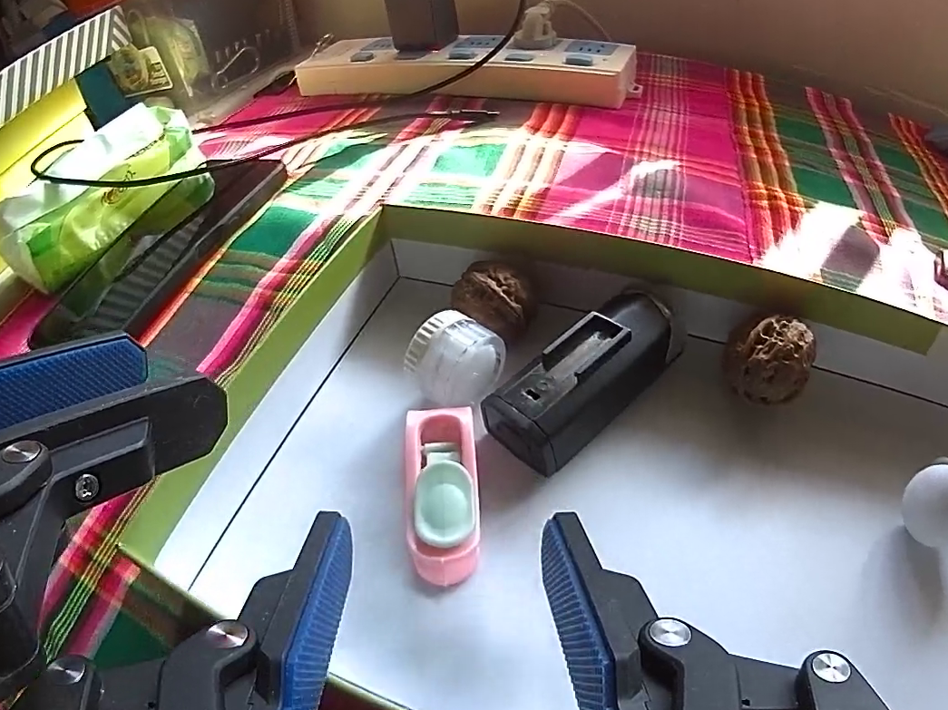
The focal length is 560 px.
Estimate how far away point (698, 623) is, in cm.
12.1
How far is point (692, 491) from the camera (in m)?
0.14
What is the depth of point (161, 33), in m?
0.38
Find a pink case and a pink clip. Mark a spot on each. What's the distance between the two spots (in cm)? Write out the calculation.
Pink case: at (443, 566), depth ≈ 13.2 cm
Pink clip: at (443, 509), depth ≈ 12.9 cm
Offset in the image plane ≈ 1.5 cm
Depth offset = 13.2 − 12.9 = 0.3 cm
Distance = √(offset in the image plane² + depth offset²) = √(1.5² + 0.3²) = 1.5 cm
